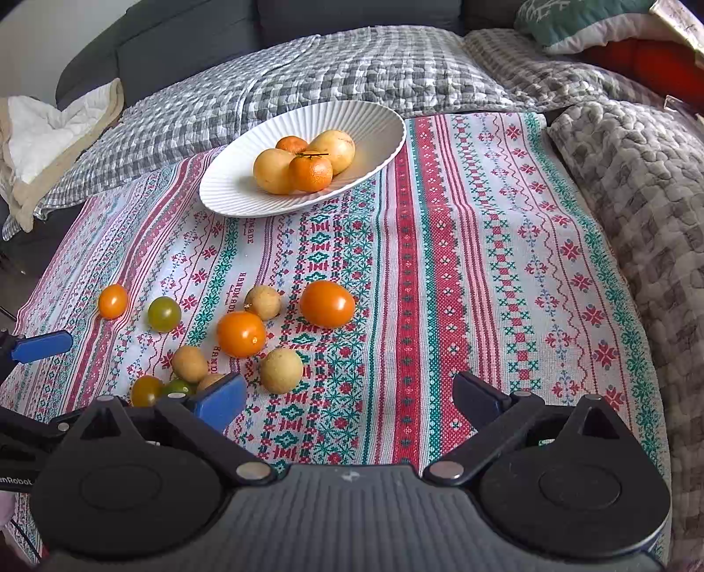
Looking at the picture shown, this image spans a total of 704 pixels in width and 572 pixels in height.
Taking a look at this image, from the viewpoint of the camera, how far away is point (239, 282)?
256 millimetres

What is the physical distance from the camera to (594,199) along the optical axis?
0.228 m

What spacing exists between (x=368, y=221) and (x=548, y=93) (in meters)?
0.281

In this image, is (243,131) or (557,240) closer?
(557,240)

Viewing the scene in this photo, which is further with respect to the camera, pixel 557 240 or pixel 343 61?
pixel 343 61

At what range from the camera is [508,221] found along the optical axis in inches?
8.40

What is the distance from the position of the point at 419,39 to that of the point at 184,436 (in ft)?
2.307

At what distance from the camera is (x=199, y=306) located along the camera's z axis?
9.94 inches

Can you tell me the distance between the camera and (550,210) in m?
0.223

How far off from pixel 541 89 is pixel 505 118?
87 mm

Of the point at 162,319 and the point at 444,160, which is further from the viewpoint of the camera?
the point at 444,160

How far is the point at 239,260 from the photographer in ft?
0.893

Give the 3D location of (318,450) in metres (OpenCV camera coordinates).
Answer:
(-0.016, 0.081, 0.162)

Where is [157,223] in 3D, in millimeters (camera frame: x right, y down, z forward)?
(-227, -89, 333)

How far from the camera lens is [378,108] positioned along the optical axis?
304 millimetres

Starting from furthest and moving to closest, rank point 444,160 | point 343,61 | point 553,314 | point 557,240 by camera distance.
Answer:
point 343,61
point 444,160
point 557,240
point 553,314

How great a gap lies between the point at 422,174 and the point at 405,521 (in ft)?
0.941

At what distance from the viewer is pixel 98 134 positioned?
0.746 metres

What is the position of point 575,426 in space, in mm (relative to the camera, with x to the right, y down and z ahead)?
(55, 31, 62)

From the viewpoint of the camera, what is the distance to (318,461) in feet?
0.519

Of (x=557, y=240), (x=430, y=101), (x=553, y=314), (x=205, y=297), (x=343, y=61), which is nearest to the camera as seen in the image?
(x=553, y=314)

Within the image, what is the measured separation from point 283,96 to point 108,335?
1.189 ft

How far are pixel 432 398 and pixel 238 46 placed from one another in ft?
3.274
